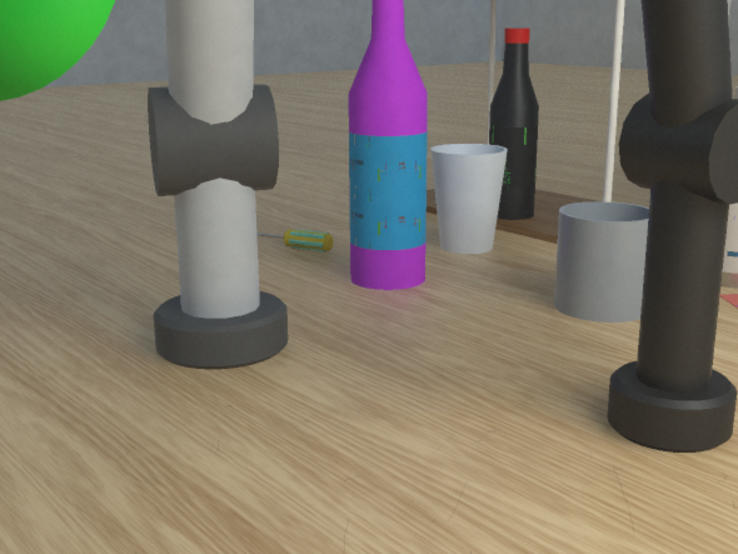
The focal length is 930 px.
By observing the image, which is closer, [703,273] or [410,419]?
[703,273]

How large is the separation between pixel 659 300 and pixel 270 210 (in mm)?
769

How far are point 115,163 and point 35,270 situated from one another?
704 mm

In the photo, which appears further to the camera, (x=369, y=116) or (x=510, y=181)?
(x=510, y=181)

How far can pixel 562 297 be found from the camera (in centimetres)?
83.7

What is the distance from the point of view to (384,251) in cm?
90.1

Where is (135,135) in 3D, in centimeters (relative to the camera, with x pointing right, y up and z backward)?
(-50.0, 30.3, -200.3)

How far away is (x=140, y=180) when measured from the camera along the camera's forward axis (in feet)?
4.883

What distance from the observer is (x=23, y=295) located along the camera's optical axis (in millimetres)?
901

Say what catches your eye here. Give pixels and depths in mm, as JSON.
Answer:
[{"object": "bottle", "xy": [388, 153], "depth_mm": 874}, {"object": "screwdriver", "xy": [305, 239], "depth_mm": 1053}, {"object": "mug", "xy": [601, 260], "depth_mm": 801}, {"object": "cup", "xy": [468, 194], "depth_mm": 1014}]

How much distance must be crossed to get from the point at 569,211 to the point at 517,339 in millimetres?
154

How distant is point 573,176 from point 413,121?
27.18 inches

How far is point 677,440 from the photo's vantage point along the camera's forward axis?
571 mm

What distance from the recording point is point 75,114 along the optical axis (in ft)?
7.877

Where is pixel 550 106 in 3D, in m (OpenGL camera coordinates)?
(0.494, 0.461, -2.524)

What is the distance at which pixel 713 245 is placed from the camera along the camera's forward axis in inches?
21.85

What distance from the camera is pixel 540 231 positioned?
1102 millimetres
